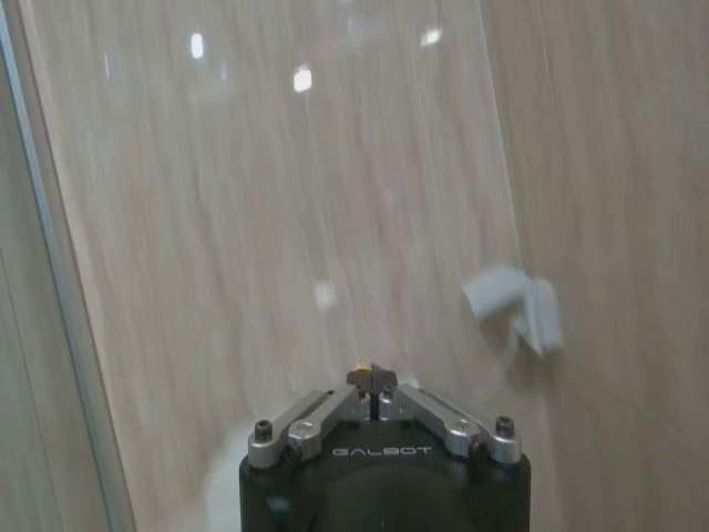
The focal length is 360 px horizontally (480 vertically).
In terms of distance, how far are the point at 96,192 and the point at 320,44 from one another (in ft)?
1.111

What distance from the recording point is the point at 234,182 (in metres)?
0.487

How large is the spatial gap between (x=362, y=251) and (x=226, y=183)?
0.648 ft

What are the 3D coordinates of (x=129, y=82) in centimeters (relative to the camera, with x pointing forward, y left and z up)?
(47.9, 30.8, 18.9)

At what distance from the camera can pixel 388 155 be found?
1.610 ft

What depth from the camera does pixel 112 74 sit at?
0.478 m

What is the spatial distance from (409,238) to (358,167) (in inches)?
3.97

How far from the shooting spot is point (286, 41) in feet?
1.574

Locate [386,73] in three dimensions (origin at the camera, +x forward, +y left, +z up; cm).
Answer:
(48.6, -3.8, 20.0)

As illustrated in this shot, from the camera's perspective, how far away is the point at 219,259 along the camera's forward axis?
491 millimetres

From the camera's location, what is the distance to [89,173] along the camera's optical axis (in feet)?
1.581

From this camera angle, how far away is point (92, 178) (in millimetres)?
482

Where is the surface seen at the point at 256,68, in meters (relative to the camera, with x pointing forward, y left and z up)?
(0.480, 0.136, 0.203)

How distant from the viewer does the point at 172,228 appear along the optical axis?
48.7 centimetres

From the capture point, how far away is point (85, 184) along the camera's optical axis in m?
0.482

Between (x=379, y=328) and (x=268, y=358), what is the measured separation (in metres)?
0.157

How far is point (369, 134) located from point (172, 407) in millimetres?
394

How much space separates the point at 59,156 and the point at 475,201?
56.6 centimetres
